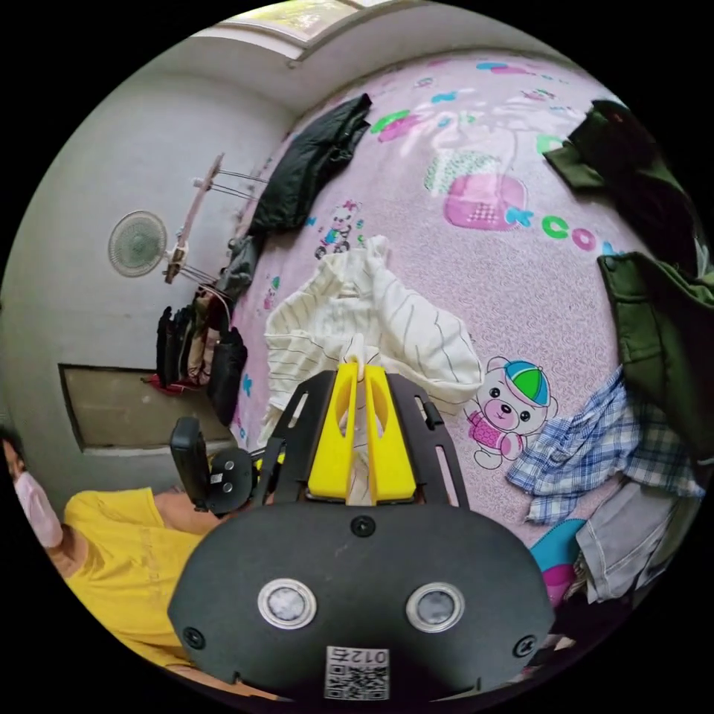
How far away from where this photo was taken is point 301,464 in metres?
0.064

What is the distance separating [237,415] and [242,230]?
3.585 feet

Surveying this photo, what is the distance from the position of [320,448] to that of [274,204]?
0.690m

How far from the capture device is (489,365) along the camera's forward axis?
0.700ft

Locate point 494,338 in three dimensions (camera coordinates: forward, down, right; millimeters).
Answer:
(211, -28, 160)

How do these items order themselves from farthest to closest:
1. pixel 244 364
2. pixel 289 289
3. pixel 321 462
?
pixel 244 364 → pixel 289 289 → pixel 321 462

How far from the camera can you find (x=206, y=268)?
1119 mm

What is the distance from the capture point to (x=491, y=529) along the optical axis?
39 mm

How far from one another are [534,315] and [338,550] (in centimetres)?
27.1

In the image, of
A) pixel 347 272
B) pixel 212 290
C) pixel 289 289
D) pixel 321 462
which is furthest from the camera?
pixel 212 290

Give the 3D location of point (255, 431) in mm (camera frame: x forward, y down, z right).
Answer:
(589, 214, -316)

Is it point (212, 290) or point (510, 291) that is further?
point (212, 290)

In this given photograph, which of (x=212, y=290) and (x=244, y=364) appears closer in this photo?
(x=244, y=364)

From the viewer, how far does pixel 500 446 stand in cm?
19.7

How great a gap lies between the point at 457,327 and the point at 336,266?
0.250 meters

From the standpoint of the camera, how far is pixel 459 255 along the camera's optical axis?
24.2cm

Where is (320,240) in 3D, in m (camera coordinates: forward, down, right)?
(0.445, -0.292, -0.086)

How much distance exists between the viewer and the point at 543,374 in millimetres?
174

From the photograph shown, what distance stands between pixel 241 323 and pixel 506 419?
865 millimetres

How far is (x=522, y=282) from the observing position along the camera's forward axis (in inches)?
7.47

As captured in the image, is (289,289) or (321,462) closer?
(321,462)

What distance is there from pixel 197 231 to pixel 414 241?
1.464 m

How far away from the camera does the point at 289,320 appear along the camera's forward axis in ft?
1.363
